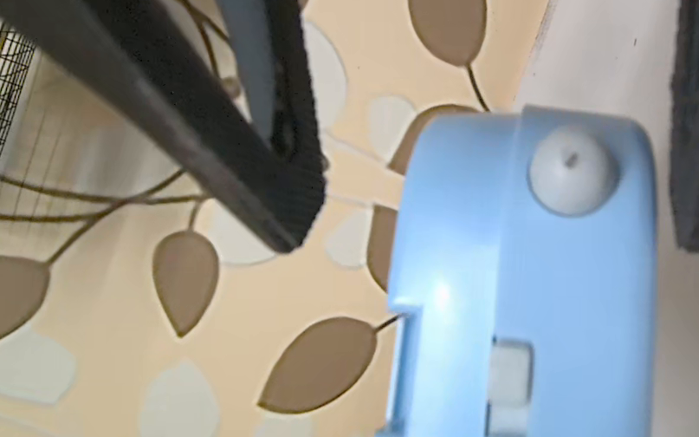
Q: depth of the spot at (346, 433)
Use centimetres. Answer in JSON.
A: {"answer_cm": 57.2}
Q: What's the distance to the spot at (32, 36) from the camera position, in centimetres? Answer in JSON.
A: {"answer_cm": 6.9}
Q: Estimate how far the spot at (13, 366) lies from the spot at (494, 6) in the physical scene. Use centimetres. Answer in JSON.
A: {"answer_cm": 47.7}
